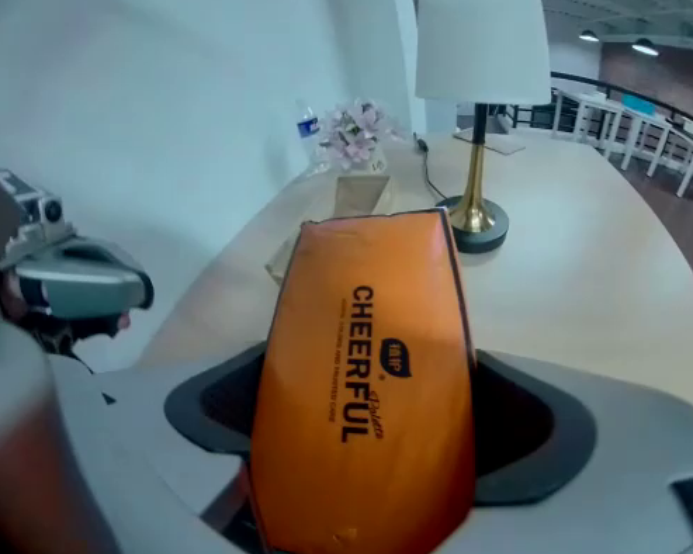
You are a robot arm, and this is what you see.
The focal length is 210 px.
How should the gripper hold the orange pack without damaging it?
Grip it gently by its two sides, with just enough pressure to keep it from slipping or being crushed.
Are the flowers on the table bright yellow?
No, they're pale pink.
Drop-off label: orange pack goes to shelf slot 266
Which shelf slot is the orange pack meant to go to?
Slot 266
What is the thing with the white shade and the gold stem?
It is a table lamp with a dark round base.
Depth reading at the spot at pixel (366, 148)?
The spot at pixel (366, 148) appears at a camera distance of 38.3 cm.
